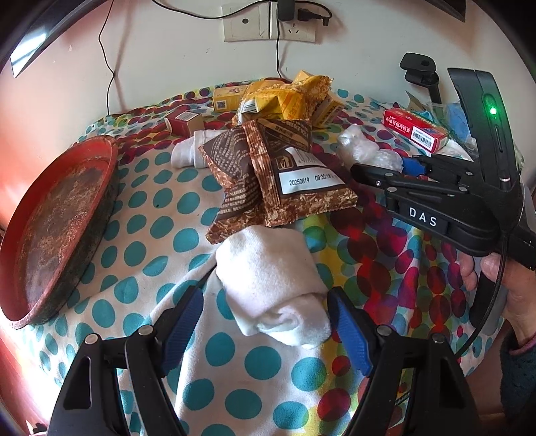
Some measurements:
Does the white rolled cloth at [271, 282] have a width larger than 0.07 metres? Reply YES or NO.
NO
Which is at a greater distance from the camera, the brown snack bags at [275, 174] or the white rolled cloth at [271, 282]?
the brown snack bags
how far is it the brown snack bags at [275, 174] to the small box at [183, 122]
19.6 centimetres
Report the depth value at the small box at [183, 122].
23.7 centimetres
